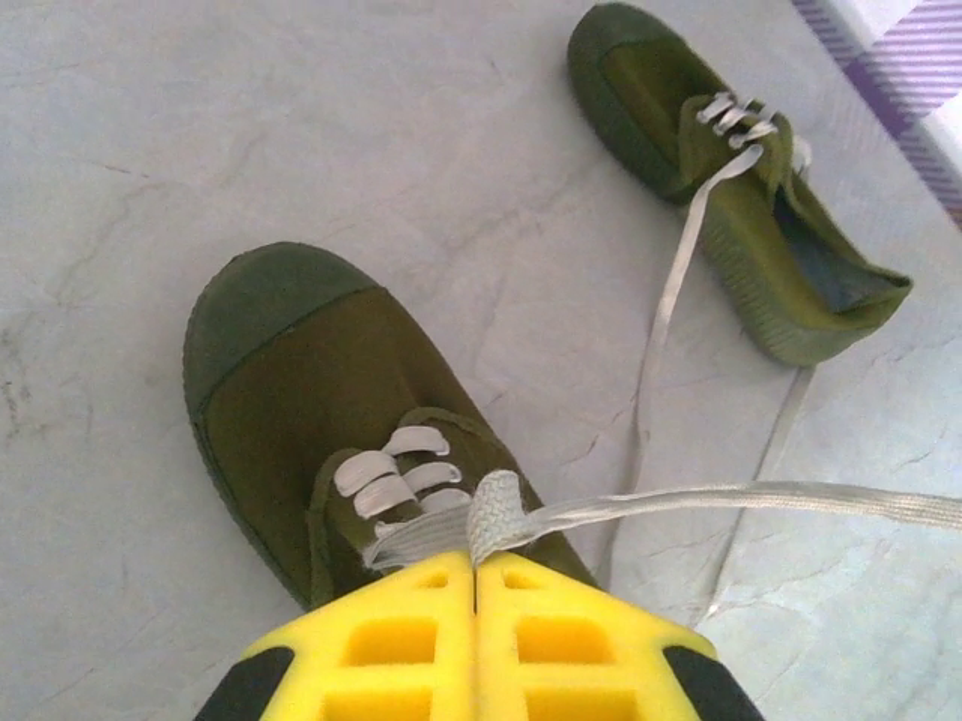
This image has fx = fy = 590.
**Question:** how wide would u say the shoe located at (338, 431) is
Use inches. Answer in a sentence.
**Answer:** Edge to edge, the shoe located at (338, 431) spans 3.8 in.

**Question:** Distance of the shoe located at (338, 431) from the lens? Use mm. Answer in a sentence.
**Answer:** From where the picture was taken, the shoe located at (338, 431) is about 208 mm away.

